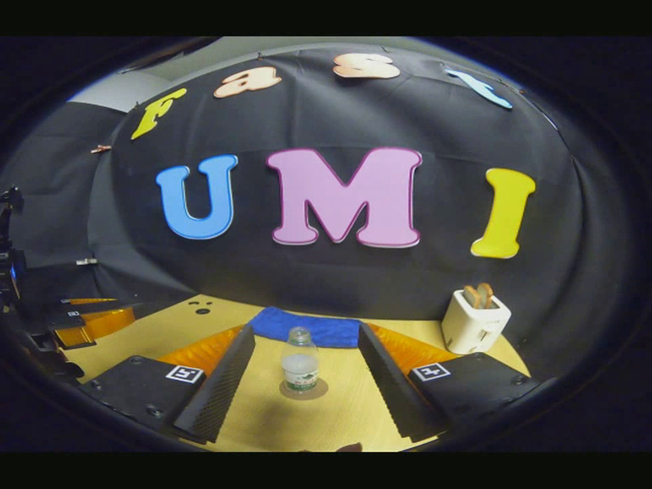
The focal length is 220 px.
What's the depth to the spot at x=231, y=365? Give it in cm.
Roughly 8.6 centimetres
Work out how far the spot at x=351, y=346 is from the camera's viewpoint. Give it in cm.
Roughly 54.2 centimetres
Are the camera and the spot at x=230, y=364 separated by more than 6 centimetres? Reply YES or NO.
YES
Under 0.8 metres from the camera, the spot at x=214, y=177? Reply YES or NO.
YES
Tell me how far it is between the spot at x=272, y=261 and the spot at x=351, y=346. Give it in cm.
Roughly 39.1 centimetres
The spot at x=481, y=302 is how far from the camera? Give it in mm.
Roughly 541 millimetres
